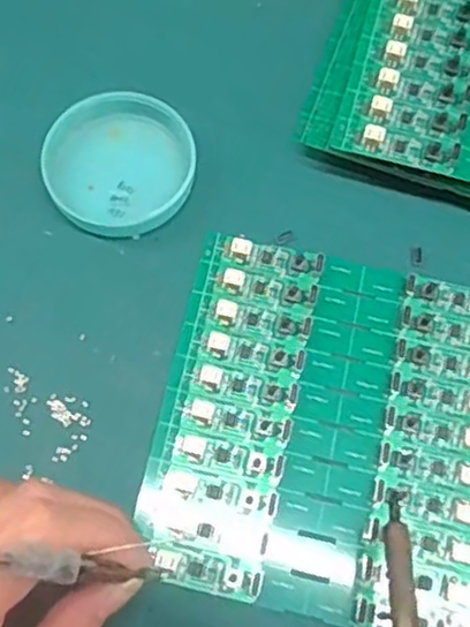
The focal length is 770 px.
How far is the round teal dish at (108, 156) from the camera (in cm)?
33.5
